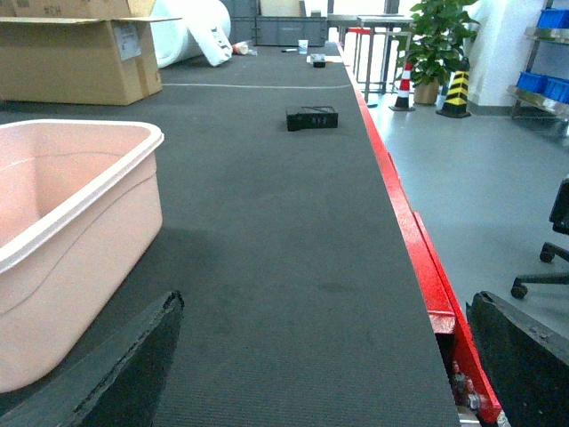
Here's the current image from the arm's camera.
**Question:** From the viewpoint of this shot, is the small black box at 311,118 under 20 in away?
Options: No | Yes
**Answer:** No

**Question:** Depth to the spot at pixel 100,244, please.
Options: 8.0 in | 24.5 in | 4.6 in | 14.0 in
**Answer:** 14.0 in

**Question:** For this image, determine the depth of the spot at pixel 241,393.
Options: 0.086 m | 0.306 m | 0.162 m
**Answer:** 0.306 m

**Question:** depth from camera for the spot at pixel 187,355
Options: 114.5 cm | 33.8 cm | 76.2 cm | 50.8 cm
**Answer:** 33.8 cm

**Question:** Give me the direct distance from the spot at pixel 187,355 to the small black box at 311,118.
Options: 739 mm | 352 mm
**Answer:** 739 mm

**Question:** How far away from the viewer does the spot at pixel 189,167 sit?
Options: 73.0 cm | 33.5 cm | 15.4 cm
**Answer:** 73.0 cm

